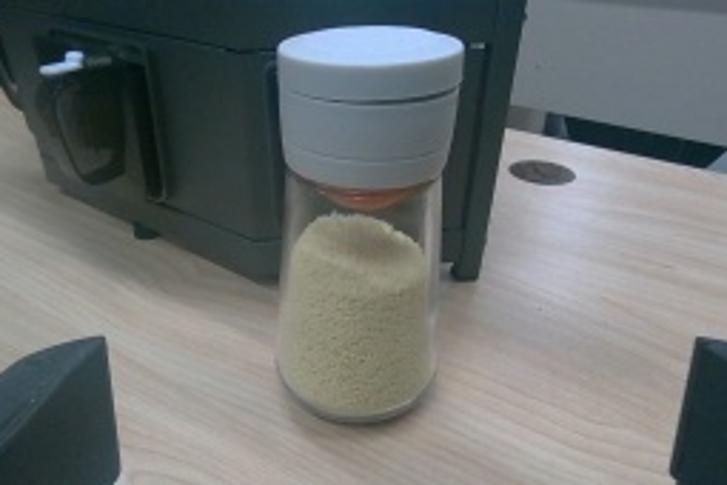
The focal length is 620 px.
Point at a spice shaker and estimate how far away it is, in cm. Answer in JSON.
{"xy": [372, 78], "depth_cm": 18.3}
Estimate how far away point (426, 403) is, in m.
0.277
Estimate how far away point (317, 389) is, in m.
0.256
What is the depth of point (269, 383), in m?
0.287
